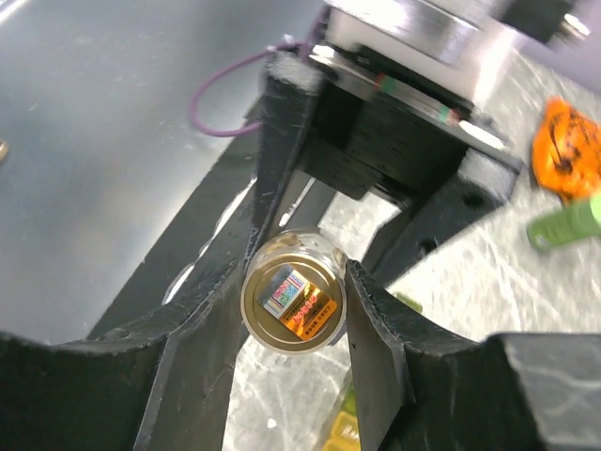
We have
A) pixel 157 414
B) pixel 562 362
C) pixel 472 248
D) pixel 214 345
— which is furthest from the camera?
pixel 472 248

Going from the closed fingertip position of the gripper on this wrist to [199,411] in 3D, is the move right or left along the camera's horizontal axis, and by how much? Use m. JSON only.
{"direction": "left", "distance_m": 0.020}

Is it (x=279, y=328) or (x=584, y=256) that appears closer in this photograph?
(x=279, y=328)

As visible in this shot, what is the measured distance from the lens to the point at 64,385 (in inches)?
1.75

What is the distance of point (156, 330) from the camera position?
0.262ft

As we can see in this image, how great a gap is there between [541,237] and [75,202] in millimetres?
600

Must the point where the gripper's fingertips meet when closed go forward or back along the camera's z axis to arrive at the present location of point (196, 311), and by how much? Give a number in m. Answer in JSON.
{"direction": "back", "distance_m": 0.057}

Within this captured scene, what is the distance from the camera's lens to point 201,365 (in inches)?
3.47

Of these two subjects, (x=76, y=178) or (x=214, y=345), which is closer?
(x=214, y=345)

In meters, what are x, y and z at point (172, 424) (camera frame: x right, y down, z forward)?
(-0.026, 0.039, 0.071)

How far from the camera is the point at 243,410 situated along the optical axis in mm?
406

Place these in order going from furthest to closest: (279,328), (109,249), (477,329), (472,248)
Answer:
(472,248)
(477,329)
(109,249)
(279,328)

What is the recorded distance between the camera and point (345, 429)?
1.277 feet

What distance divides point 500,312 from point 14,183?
628mm

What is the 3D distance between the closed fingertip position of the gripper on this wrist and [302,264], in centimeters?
1.3

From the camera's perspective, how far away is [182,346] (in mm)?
75

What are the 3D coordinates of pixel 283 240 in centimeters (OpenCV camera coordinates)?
(-1.0, 0.7, 15.4)

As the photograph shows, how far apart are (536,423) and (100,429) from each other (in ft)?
0.18

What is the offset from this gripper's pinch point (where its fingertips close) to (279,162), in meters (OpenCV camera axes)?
(-0.007, -0.045, 0.008)

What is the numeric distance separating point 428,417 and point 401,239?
0.351 feet

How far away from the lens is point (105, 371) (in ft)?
0.16

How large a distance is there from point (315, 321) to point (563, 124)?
1.861 feet

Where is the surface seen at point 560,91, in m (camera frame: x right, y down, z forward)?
(0.417, -0.218, 0.603)

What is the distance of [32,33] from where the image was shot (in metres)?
0.51

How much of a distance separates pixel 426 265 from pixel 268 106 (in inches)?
15.60

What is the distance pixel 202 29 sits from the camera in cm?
54.3

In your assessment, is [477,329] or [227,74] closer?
[477,329]
